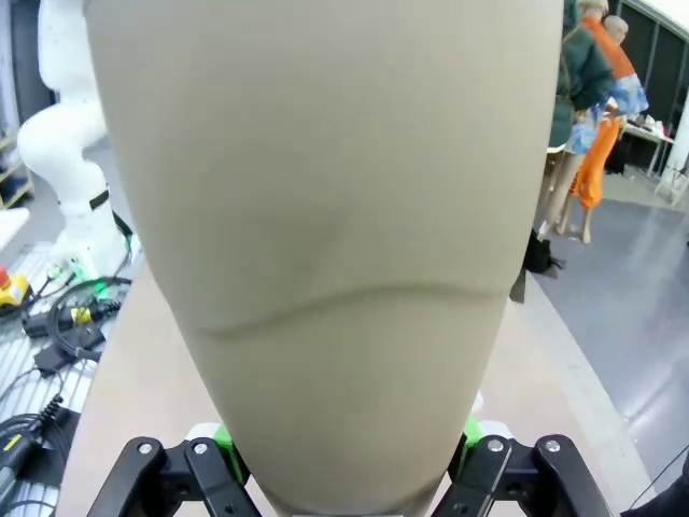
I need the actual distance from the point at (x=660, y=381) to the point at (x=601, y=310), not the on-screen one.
Around 0.56 m
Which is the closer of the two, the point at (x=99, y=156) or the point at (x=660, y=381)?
The point at (x=660, y=381)
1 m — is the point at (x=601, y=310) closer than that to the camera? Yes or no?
No
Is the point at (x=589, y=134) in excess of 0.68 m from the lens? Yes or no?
Yes
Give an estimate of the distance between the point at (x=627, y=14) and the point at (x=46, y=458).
Around 5.57 m
